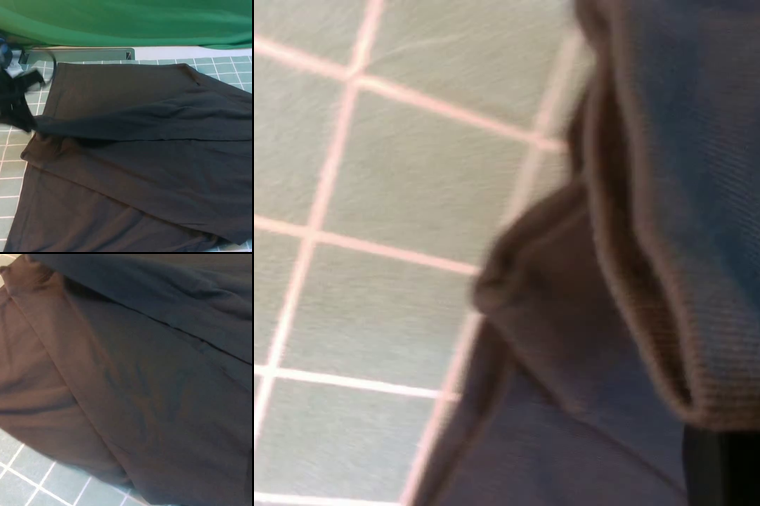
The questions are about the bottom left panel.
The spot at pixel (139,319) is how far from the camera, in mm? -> 490 millimetres
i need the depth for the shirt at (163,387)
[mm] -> 434 millimetres
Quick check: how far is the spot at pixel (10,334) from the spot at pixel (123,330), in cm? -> 17.1 centimetres
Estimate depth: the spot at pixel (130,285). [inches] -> 19.7 inches
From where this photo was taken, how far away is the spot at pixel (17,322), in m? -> 0.526 metres
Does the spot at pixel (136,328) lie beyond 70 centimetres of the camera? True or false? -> false
